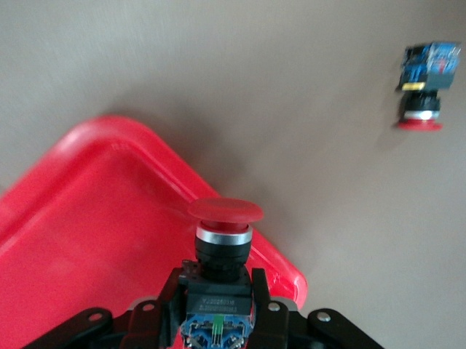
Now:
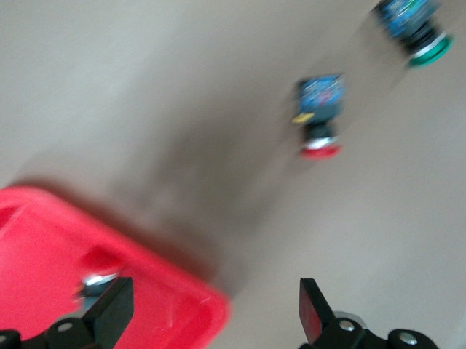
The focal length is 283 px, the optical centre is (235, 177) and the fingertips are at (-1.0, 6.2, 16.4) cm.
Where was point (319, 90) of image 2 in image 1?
[437, 57]
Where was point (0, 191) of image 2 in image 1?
[96, 120]
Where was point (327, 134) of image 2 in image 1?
[435, 106]
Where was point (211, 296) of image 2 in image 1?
[299, 276]
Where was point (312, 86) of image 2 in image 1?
[430, 51]
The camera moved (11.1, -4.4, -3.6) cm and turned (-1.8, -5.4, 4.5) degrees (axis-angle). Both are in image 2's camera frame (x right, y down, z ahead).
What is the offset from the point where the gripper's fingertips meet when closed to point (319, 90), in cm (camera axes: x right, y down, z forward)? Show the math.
In image 1: (437, 57)
Lens distortion: small
With the camera's turn undone = (437, 57) rotated by (1.8, 5.4, -4.5) degrees = (472, 19)
Shift in x = 472 − 319 = 153 px
Pixels from centre = 472 − 235 = 237 px
Depth = (focal length × move right − pixels from centre × move ahead) / shift = (283 × 11.1 − 237 × (-3.6)) / 153 = (3141.3 − (-853.2)) / 153 = 3994.5 / 153 = 26.1 cm
Right of the camera ≈ 7.9 cm
Down from the camera ≈ -8.1 cm
From the fingertips = (right, down, depth) − fingertips = (7.9, -8.1, 26.1) − (-1.0, 6.2, 16.4) = (8.9, -14.3, 9.7) cm
Would the fingertips close on that exact spot? no
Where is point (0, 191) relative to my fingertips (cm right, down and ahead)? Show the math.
In image 1: (96, 120)
Lens distortion: small
With the camera's turn undone = (96, 120) rotated by (1.8, 5.4, -4.5) degrees = (123, 123)
Shift in x = 123 − 0 = 123 px
Pixels from centre = 123 − 235 = -112 px
Depth = (focal length × move right − pixels from centre × move ahead) / shift = (283 × 11.1 − (-112) × (-3.6)) / 123 = (3141.3 − 403.2) / 123 = 2738.1 / 123 = 22.3 cm
Right of the camera ≈ -18.7 cm
Down from the camera ≈ 1.1 cm
From the fingertips = (right, down, depth) − fingertips = (-18.7, 1.1, 22.3) − (-1.0, 6.2, 16.4) = (-17.7, -5.1, 5.9) cm
Would the fingertips close on that exact spot? no
